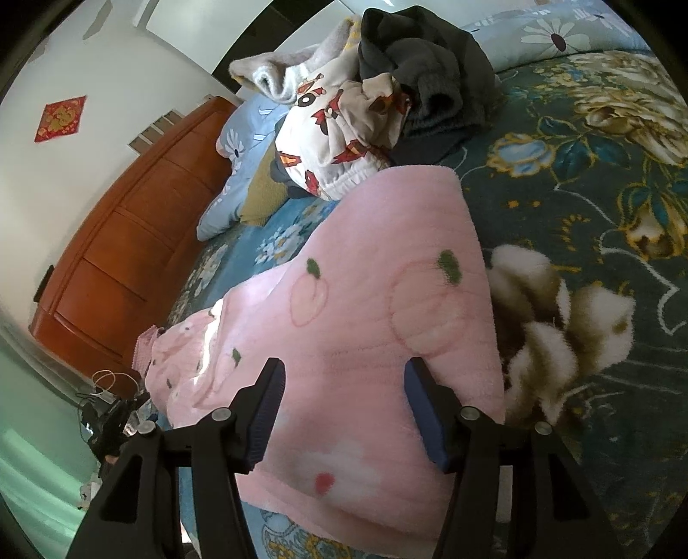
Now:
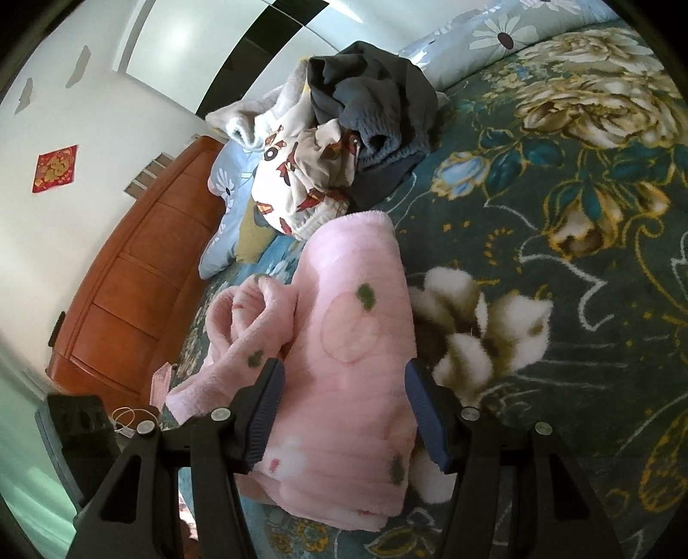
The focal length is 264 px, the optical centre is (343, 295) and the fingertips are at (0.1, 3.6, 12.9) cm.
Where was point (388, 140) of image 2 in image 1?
[446, 104]
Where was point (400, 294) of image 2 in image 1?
[478, 268]
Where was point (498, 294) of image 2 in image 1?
[580, 284]
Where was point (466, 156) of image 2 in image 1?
[525, 138]
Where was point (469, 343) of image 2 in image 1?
[551, 334]
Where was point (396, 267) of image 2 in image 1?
[472, 236]
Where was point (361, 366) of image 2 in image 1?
[443, 358]
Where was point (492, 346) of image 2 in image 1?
[577, 341]
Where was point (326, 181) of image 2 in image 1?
[369, 136]
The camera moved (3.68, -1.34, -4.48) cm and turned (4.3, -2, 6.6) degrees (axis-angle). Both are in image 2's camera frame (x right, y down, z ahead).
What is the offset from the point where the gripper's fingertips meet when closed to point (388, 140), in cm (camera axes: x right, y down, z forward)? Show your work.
Same point in image 1: (446, 104)
Lens distortion: too large to triangulate
Depth by eye ≈ 24.0 cm
Right of the camera ≈ 4.8 cm
Down from the camera ≈ -16.3 cm
Offset = (right, down, depth) − fingertips = (4.8, -16.3, 24.0) − (0.1, 3.6, 12.9) = (4.7, -19.9, 11.1) cm
Between the fingers? no
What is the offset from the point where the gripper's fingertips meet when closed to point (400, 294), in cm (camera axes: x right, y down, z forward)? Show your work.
Same point in image 1: (478, 268)
Lens distortion: too large to triangulate
Depth by eye ≈ 16.3 cm
Right of the camera = (x − centre x) × depth ÷ focal length = (400 − 343) × 16.3 ÷ 264 = 3.5 cm
Down from the camera = (y − centre y) × depth ÷ focal length = (294 − 295) × 16.3 ÷ 264 = -0.1 cm
Offset = (right, down, depth) − fingertips = (3.5, -0.1, 16.3) − (0.1, 3.6, 12.9) = (3.4, -3.7, 3.4) cm
Between the fingers? no
